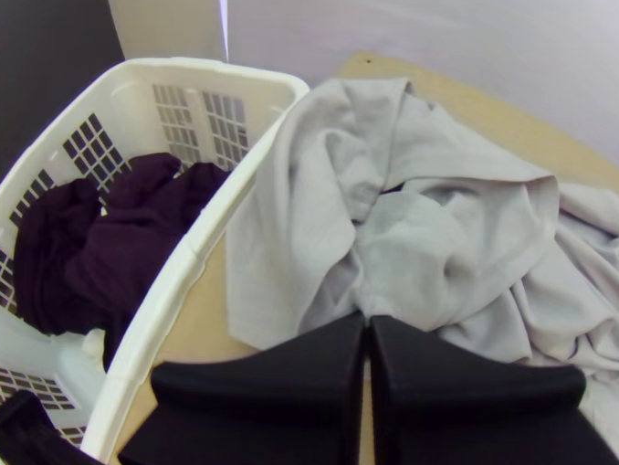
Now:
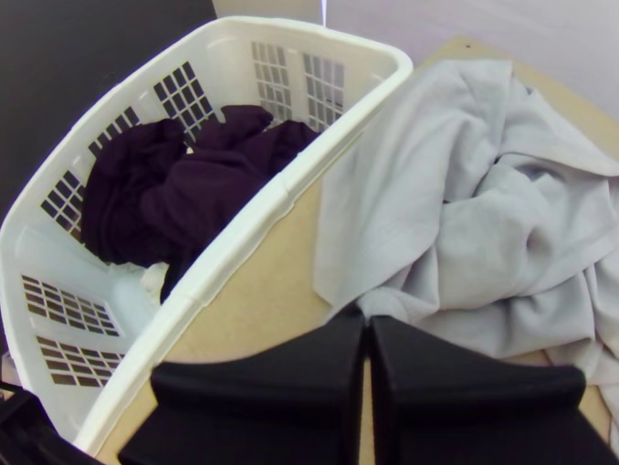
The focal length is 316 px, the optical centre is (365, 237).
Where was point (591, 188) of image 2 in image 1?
[508, 197]
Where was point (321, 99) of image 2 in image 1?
[226, 136]
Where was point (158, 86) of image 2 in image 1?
[67, 143]
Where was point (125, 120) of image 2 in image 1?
[40, 184]
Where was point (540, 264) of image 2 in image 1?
[463, 290]
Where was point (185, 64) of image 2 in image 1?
[91, 116]
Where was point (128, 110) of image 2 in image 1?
[41, 173]
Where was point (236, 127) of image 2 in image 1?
[143, 181]
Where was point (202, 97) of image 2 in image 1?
[111, 148]
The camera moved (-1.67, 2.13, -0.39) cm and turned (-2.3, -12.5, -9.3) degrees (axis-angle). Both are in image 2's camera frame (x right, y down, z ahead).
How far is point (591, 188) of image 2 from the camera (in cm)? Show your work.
Same point in image 1: (508, 197)
Lens distortion: too large to triangulate
Depth ≈ 18.2 cm
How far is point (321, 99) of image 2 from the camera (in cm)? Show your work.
Same point in image 1: (226, 136)
Lens distortion: too large to triangulate
Depth ≈ 43.3 cm
